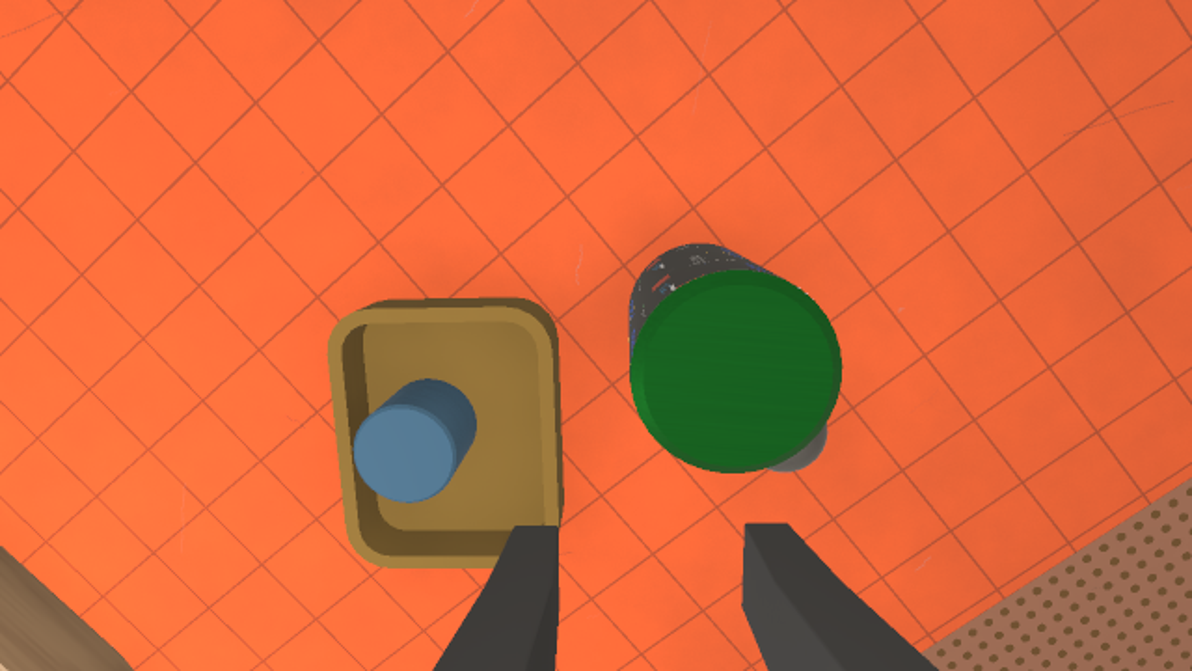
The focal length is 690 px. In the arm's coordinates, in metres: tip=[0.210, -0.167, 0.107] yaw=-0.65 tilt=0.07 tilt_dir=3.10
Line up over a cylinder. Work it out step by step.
Cylinder: pixel (416, 440)
Spot straight below the gripper: (638, 381)
Error right in the picture: about -0.096 m
Error up in the picture: about -0.048 m
Picture right, in the arm's axes = (cos(yaw), sin(yaw)) = (cos(-0.65), sin(-0.65)) = (0.796, -0.605)
Picture up, in the arm's axes = (-sin(yaw), cos(yaw)) = (0.605, 0.796)
Move = error right * picture right + error up * picture up = -0.096 * (0.796, -0.605) + (-0.048) * (0.605, 0.796) = (-0.105, 0.020) m
Target = tip + move = (0.210, -0.167) + (-0.105, 0.020) = (0.105, -0.147) m
Distance to move = sqrt((-0.105)^2 + 0.020^2) = 0.107 m
Lined up before moving (within 0.02 m)? 0.107 >= 0.02, so no
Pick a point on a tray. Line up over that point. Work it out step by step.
Tray: pixel (498, 444)
Spot straight below the gripper: (638, 381)
Error right in the picture: about -0.068 m
Error up in the picture: about -0.066 m
Picture right, in the arm's axes = (cos(yaw), sin(yaw)) = (cos(-0.65), sin(-0.65)) = (0.796, -0.605)
Picture up, in the arm's axes = (-sin(yaw), cos(yaw)) = (0.605, 0.796)
Move = error right * picture right + error up * picture up = -0.068 * (0.796, -0.605) + (-0.066) * (0.605, 0.796) = (-0.094, -0.011) m
Target = tip + move = (0.210, -0.167) + (-0.094, -0.011) = (0.116, -0.178) m
Distance to move = sqrt((-0.094)^2 + (-0.011)^2) = 0.095 m
Lined up before moving (within 0.02 m)? 0.095 >= 0.02, so no
